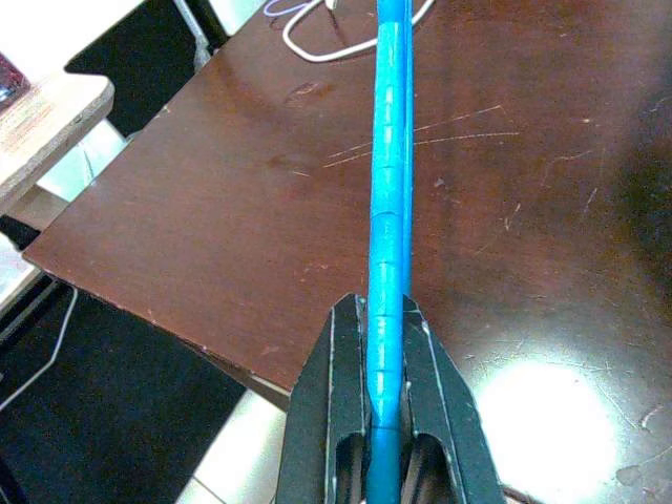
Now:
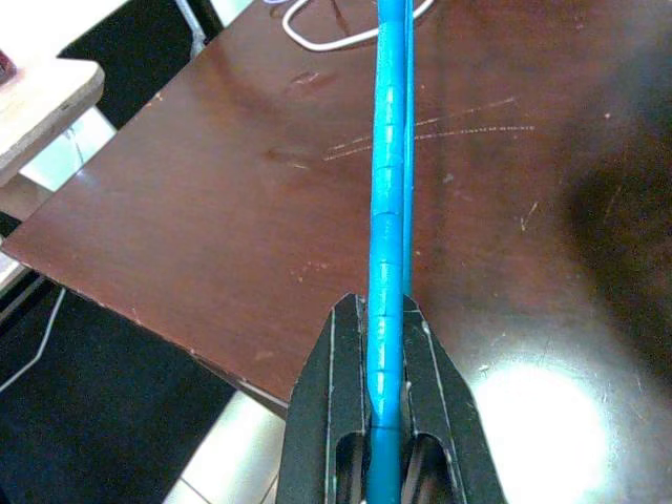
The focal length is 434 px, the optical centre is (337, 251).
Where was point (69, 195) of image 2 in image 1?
[85, 205]
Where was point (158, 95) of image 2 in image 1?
[165, 107]
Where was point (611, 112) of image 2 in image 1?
[590, 118]
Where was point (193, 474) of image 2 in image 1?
[205, 472]
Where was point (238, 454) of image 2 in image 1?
[249, 452]
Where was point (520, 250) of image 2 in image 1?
[504, 249]
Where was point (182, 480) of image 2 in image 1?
[194, 479]
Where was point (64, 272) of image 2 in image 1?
[82, 277]
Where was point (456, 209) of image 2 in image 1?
[446, 211]
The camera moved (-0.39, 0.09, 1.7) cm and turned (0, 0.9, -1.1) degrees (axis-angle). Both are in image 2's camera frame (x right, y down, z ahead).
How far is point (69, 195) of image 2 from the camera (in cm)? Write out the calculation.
In image 1: (85, 205)
Lens distortion: small
Without the rotation = (85, 205) rotated by (0, -0.9, 1.1) degrees = (77, 200)
Disparity in x = 77 − 69 = 8 px, too small to triangulate
Estimated depth ≈ 33.9 cm
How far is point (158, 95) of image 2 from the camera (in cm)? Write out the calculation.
In image 1: (165, 107)
Lens distortion: small
Without the rotation = (165, 107) rotated by (0, -0.9, 1.1) degrees = (160, 103)
Disparity in y = 103 − 95 = 8 px, too small to triangulate
Estimated depth ≈ 39.2 cm
